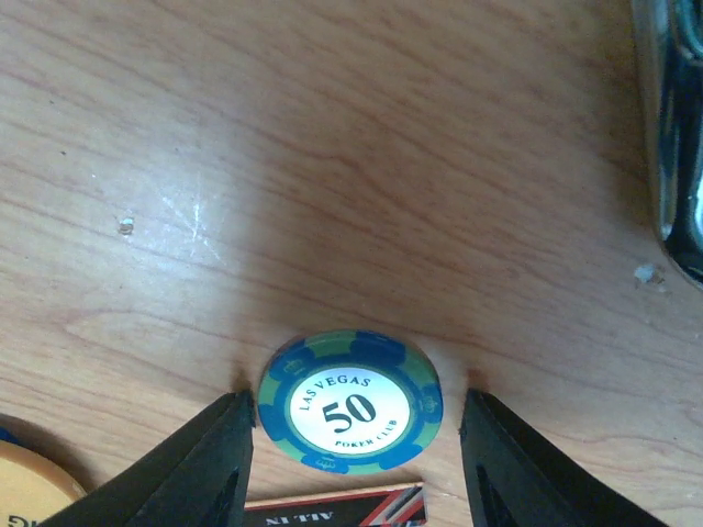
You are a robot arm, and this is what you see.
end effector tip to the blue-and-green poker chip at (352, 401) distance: 0.9 cm
